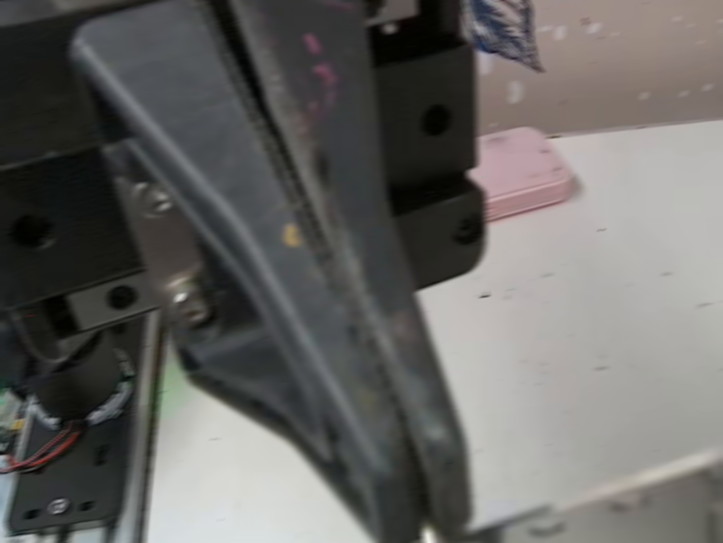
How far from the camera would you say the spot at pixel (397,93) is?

It's 13.3 cm away.

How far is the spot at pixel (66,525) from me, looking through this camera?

Approximately 44.3 cm.

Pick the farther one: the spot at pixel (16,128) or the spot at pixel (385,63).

Probably the spot at pixel (385,63).

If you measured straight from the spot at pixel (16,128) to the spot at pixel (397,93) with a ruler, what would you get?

Estimated: 6.9 cm.

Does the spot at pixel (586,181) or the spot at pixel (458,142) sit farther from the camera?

That would be the spot at pixel (586,181).

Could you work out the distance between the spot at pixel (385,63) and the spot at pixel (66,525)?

Around 41.7 cm.

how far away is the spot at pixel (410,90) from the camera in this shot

13.4 cm or so.

